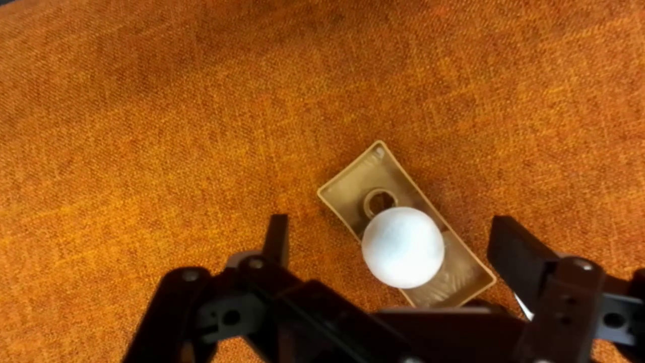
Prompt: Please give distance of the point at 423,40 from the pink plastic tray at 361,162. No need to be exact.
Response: This image doesn't seem to have a pink plastic tray in it.

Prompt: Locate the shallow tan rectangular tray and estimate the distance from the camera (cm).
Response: 453,277, 19 cm

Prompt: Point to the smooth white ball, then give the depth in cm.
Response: 403,247, 16 cm

